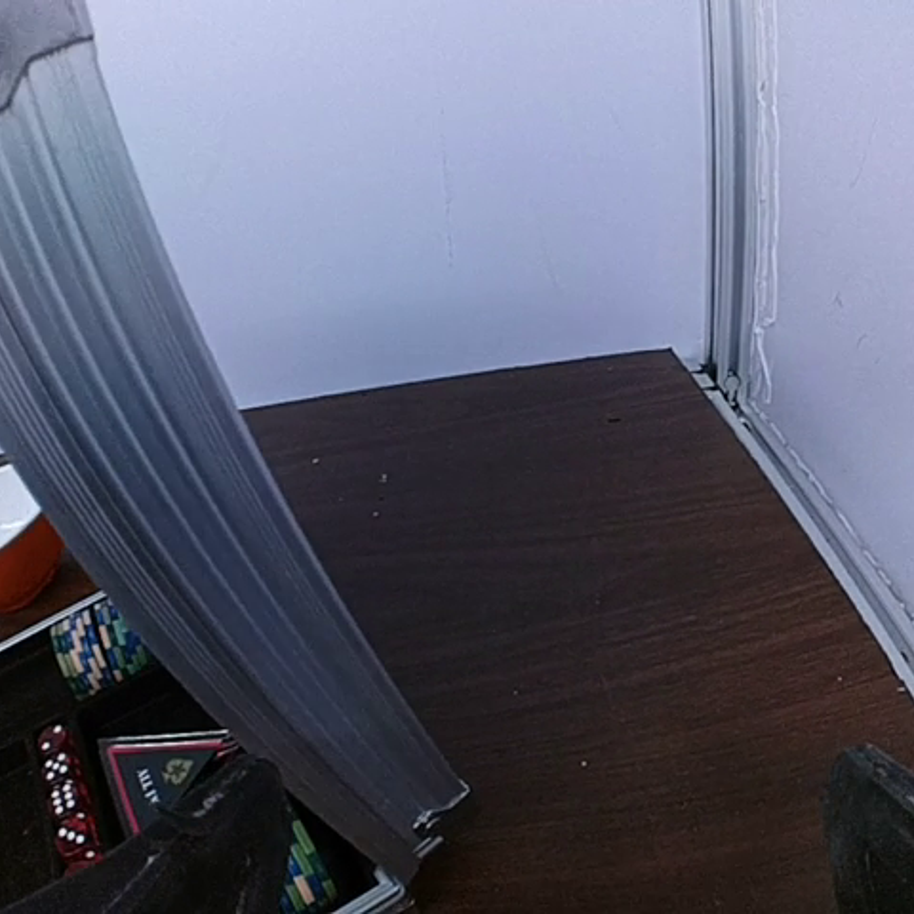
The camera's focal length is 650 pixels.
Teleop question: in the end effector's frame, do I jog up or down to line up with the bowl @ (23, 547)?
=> Go down.
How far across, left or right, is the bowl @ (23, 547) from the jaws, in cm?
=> From here, 28.2 centimeters left.
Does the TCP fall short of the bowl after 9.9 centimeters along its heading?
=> Yep.
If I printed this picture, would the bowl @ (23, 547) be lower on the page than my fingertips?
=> Nope.
